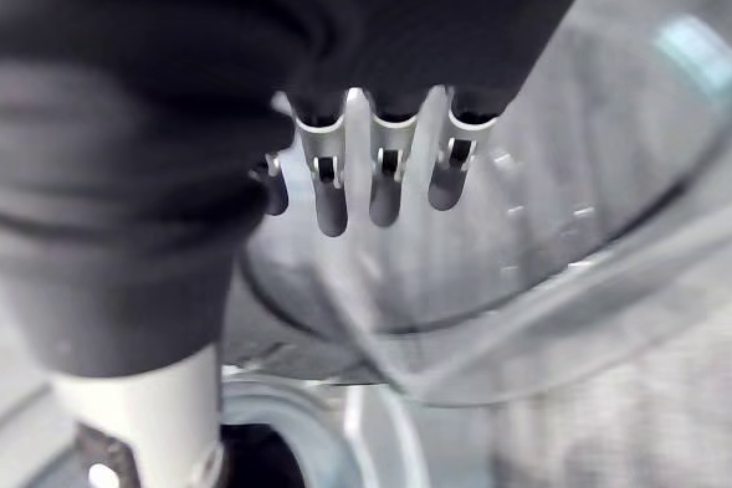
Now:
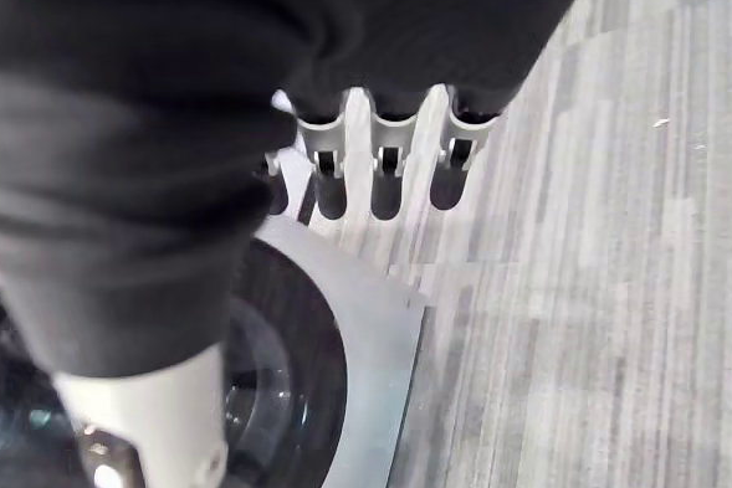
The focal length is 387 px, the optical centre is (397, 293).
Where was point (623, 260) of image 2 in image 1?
moved
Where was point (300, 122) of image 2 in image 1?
on the gripper
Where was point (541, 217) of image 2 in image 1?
moved
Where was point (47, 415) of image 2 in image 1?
out of view
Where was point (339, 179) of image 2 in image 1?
on the gripper
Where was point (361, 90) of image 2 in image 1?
on the gripper
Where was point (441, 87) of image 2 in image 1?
on the gripper
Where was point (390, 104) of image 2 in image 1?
on the gripper
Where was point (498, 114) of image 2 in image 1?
on the gripper
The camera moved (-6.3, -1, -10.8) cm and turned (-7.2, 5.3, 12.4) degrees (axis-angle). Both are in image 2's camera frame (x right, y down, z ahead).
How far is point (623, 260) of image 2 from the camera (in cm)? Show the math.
In image 1: it moved, so can't triangulate
Estimated depth: about 6.1 cm
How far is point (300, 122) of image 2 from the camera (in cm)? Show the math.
In image 1: it moves with the camera, so can't triangulate
Estimated depth: about 13.2 cm
